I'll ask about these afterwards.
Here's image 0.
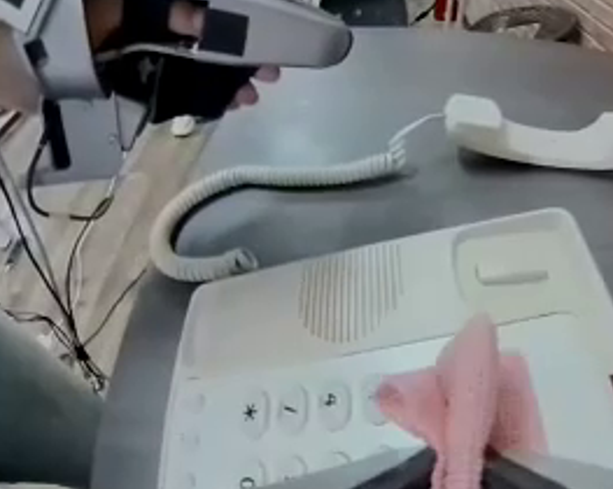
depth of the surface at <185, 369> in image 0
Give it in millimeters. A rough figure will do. Roughly 183 mm from the viewpoint.
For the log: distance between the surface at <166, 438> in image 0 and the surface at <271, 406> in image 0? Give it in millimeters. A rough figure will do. Around 60 mm.
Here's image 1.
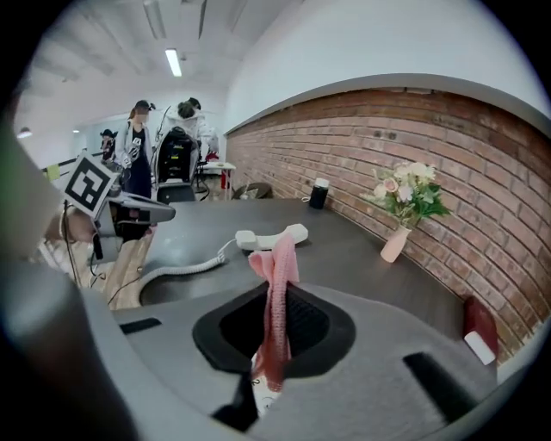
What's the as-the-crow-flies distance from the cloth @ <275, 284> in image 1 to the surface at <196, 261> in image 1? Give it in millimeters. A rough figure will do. ~239 mm
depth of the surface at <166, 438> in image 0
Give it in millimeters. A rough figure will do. That's 162 mm.
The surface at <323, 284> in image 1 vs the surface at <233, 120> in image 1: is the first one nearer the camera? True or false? true
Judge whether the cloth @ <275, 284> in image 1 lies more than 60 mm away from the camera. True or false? true
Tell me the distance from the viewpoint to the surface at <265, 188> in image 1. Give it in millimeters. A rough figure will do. That's 1278 mm.
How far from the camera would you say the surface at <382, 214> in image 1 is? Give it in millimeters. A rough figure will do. 486 mm, roughly.
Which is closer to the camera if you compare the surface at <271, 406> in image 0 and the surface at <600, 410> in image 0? the surface at <600, 410> in image 0
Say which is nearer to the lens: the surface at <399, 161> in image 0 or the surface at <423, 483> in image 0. The surface at <423, 483> in image 0 is the nearer one.
